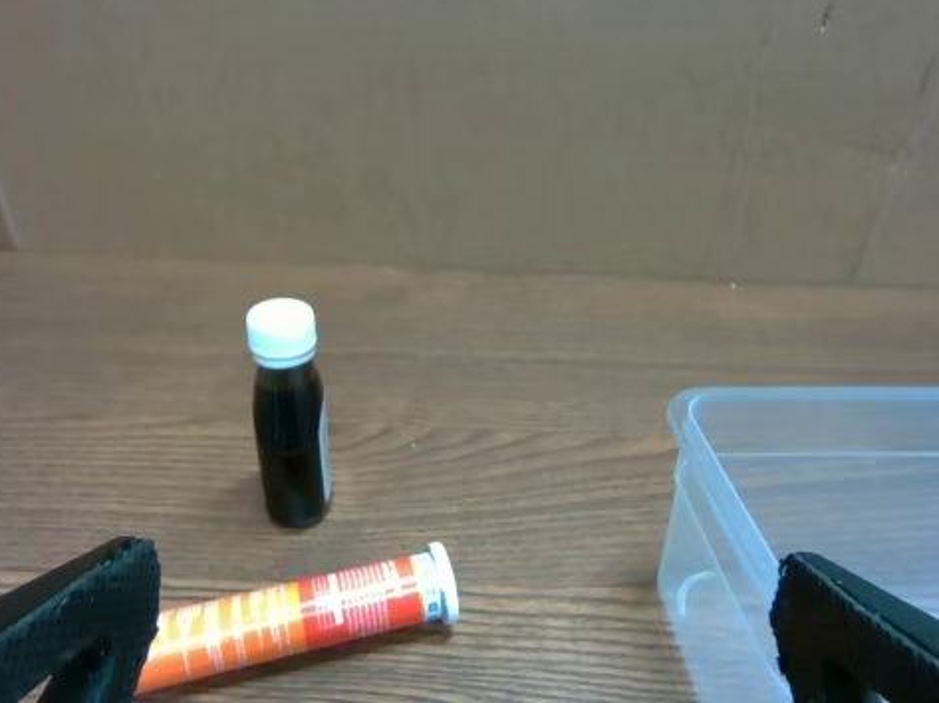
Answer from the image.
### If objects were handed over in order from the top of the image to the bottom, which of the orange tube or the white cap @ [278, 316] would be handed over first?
the white cap

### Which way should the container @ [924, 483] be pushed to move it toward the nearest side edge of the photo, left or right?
right

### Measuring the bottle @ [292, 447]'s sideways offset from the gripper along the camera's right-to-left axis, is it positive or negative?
positive

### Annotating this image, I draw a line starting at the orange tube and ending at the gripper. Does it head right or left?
right

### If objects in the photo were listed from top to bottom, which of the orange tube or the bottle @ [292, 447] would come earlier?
the bottle

